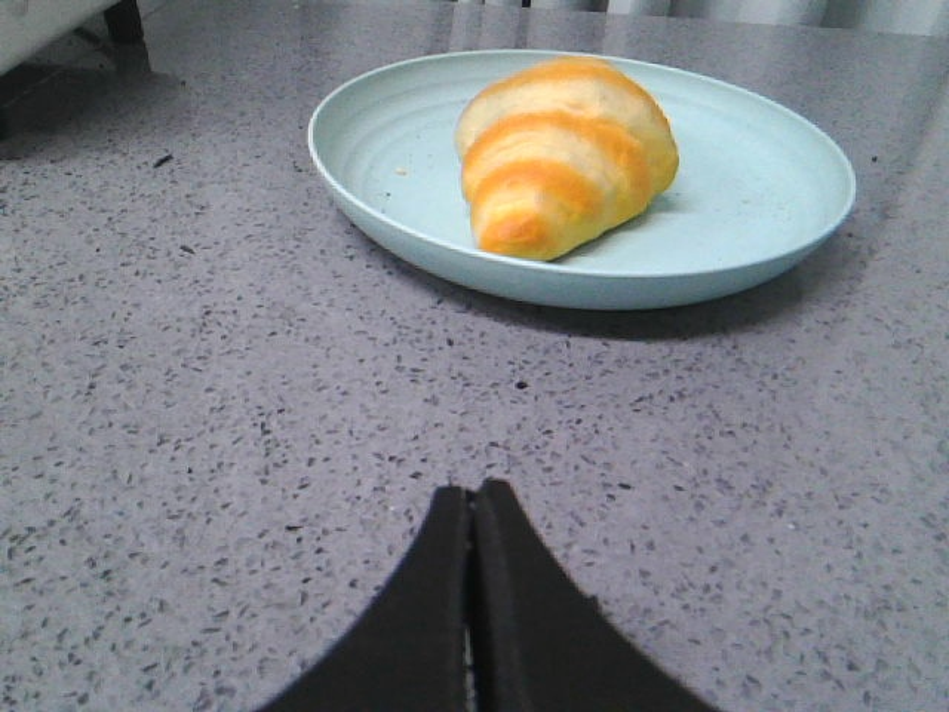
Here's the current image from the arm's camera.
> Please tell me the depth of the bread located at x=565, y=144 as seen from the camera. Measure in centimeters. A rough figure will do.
25cm
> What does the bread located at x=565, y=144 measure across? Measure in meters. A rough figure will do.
0.08m
